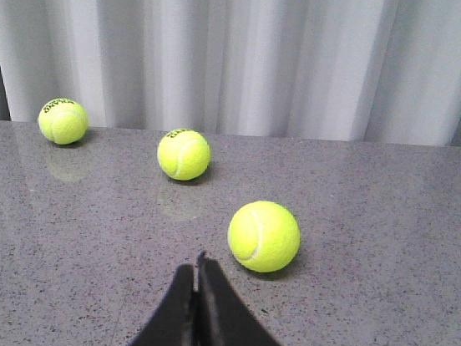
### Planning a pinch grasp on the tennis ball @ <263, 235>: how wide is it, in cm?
About 6.6 centimeters.

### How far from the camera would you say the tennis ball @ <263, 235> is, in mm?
About 366 millimeters.

